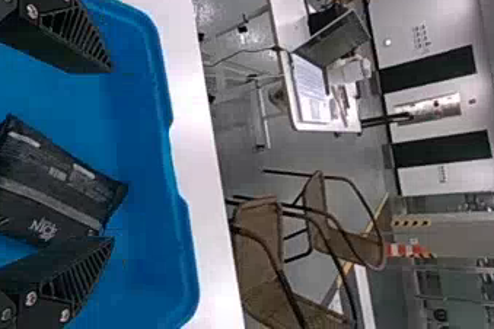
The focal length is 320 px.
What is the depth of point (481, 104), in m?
6.376
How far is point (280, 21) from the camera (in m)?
1.088
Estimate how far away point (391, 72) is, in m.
7.177
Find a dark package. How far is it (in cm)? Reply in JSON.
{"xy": [40, 198], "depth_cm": 25.6}
